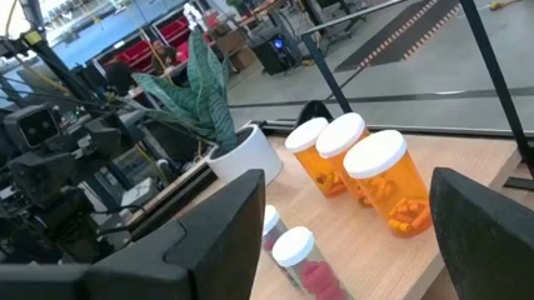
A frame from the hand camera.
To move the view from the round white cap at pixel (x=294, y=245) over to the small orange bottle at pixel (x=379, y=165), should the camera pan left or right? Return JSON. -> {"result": "right"}
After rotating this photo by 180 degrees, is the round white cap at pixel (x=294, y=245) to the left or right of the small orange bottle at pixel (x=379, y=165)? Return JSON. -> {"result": "right"}
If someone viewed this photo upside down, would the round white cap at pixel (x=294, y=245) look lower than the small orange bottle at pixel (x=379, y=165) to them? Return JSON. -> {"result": "no"}
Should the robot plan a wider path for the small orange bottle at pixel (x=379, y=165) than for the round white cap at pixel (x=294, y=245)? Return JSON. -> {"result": "yes"}
